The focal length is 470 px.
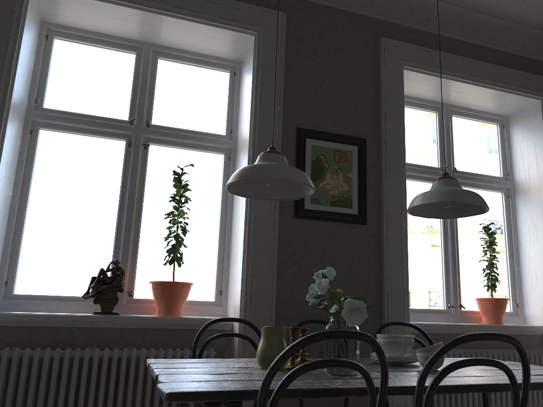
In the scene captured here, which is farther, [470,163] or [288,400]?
[470,163]

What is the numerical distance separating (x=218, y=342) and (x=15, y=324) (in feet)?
3.68

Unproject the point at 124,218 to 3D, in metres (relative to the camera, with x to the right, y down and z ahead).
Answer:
(-1.07, 0.09, 3.01)

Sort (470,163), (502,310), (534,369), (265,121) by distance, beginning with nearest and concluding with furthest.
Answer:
(534,369) → (265,121) → (502,310) → (470,163)

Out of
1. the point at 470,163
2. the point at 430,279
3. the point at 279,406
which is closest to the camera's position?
the point at 279,406

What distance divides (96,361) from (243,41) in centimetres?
222

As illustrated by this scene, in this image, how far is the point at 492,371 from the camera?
207 centimetres

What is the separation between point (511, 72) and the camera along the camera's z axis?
3.89 meters

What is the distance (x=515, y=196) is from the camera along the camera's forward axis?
4137 millimetres

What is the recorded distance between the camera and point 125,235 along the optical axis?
9.81 feet

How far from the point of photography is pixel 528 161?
404 centimetres

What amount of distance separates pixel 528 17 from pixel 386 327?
2.74 meters

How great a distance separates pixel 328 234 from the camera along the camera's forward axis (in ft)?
10.1

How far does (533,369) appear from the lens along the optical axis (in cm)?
221

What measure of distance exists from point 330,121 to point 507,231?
6.53ft

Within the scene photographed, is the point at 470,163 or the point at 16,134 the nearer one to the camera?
the point at 16,134

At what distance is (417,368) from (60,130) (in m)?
2.55

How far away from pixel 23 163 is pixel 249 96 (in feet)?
4.80

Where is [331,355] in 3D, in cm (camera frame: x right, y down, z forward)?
(15, 57, 176)

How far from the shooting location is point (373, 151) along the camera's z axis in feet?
10.9

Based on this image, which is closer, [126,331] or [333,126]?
[126,331]

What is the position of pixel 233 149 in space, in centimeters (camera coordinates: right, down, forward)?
(-42, -39, 335)

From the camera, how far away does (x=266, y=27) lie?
3188mm
